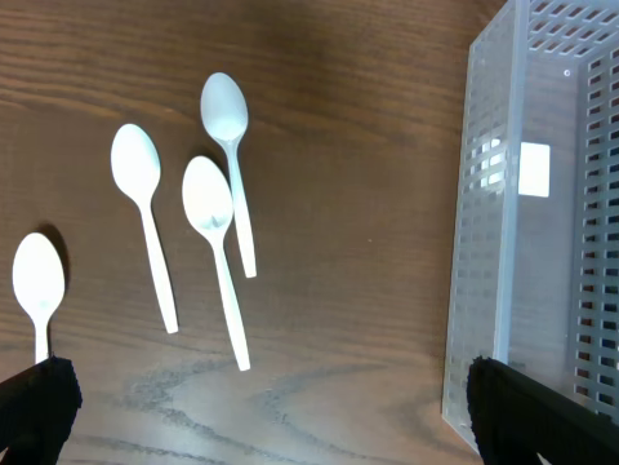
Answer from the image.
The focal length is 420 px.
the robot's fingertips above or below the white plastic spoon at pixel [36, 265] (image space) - below
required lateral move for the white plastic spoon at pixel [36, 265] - left
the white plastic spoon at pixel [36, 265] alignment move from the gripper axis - left 17.6 cm, then down 8.9 cm
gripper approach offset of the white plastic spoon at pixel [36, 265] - 20.3 cm
